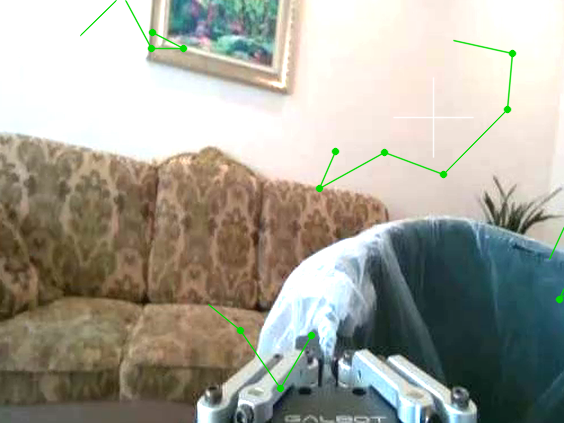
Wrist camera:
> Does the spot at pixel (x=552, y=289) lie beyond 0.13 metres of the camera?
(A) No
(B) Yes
B
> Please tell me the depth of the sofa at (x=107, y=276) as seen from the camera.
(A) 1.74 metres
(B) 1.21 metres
A
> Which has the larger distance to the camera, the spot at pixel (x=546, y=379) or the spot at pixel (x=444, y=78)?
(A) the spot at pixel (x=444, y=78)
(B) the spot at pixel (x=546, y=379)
A
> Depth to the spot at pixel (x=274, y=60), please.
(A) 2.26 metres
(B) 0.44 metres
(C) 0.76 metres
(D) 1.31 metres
A
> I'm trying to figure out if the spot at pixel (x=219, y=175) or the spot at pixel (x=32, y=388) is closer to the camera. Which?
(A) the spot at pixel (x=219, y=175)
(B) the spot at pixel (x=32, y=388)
B
